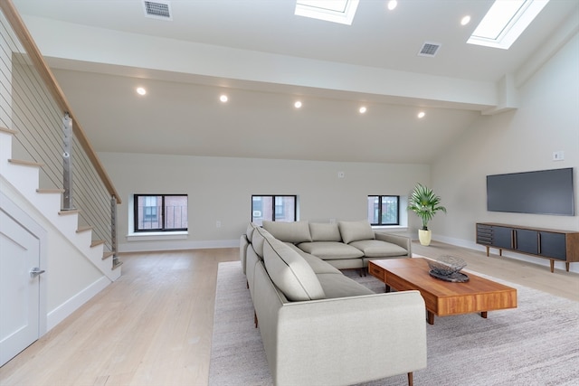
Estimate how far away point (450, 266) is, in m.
2.361
